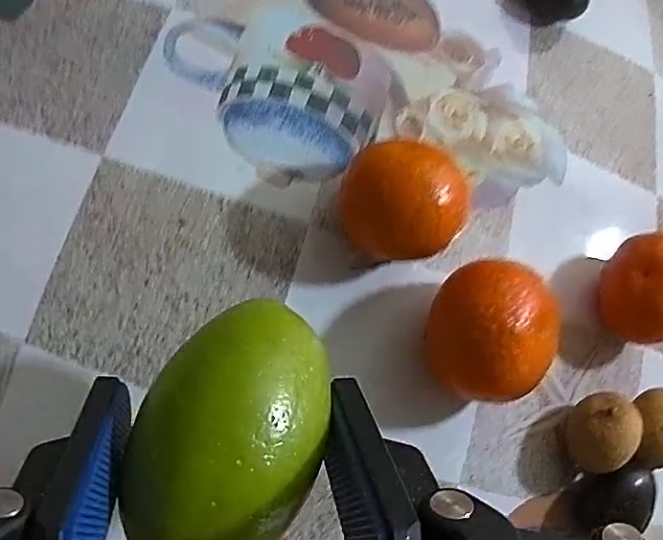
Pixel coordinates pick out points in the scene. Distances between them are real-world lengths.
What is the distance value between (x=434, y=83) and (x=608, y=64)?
9.2cm

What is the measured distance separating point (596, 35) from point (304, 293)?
178mm

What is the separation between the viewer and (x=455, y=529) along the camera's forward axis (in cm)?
7.5

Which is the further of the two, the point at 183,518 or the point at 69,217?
the point at 69,217

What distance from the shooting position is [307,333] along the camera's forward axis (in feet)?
0.377

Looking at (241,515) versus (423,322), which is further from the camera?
(423,322)

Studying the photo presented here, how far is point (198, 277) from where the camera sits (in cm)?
16.7

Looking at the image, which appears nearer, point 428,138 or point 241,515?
point 241,515

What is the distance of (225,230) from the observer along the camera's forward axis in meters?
0.172

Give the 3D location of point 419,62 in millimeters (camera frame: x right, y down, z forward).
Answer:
(34, -74, 204)

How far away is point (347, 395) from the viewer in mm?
112

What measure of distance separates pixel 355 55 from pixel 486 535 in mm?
167

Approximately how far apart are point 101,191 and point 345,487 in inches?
4.63

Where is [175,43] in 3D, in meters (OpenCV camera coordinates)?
(-0.051, -0.077, 0.184)

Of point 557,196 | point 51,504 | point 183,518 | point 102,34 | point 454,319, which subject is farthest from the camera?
point 557,196

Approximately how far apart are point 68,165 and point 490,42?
0.535 feet

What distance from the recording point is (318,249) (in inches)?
6.99

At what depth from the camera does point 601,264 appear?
0.201 meters

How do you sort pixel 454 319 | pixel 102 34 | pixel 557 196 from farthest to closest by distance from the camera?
pixel 557 196, pixel 102 34, pixel 454 319

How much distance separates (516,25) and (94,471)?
22.2cm

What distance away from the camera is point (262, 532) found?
9.8 cm

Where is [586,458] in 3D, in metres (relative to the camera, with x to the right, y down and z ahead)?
(0.082, 0.058, 0.166)

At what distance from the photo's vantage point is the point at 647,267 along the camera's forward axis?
0.565 feet
